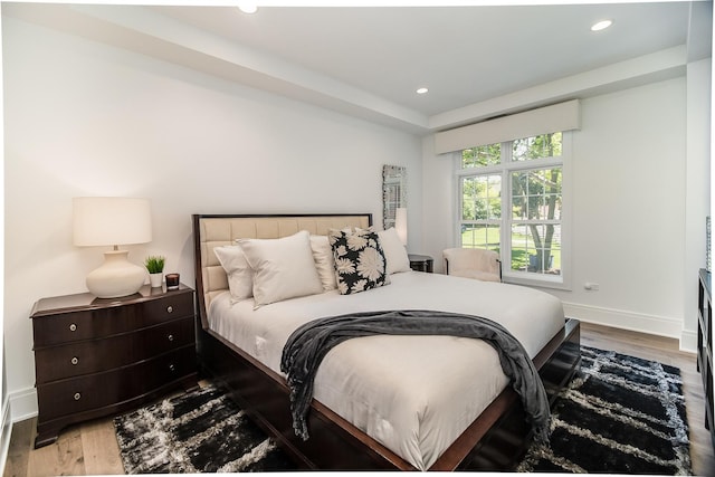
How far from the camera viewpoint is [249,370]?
198cm

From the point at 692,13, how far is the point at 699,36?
1.37ft

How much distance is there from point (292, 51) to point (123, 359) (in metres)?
2.61

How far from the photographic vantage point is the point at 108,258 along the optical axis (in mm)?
2219

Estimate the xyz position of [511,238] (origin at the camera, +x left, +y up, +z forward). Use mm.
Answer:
(-2034, 0, 4430)

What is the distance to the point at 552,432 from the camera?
6.14 feet

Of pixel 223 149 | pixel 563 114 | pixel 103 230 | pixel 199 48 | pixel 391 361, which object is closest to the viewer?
pixel 391 361

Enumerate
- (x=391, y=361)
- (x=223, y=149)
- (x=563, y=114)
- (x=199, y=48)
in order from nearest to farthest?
1. (x=391, y=361)
2. (x=199, y=48)
3. (x=223, y=149)
4. (x=563, y=114)

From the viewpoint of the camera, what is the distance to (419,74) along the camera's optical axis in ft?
10.8

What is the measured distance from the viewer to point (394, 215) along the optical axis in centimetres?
461

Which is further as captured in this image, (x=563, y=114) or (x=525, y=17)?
(x=563, y=114)

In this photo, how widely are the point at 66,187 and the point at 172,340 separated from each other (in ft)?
4.08

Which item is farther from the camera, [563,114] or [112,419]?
[563,114]

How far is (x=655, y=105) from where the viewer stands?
3244 millimetres

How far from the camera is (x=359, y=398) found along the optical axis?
1371 millimetres

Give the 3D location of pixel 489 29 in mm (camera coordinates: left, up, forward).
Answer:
(-1011, 1595, 2555)

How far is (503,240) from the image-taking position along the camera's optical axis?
4453mm

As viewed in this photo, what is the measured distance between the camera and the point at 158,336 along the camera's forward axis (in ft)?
7.32

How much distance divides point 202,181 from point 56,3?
133cm

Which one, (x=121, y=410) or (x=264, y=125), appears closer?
(x=121, y=410)

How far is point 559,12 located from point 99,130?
3.32 meters

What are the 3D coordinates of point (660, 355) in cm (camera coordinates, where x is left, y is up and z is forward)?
(-257, -99, 284)

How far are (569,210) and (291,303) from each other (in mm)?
3368
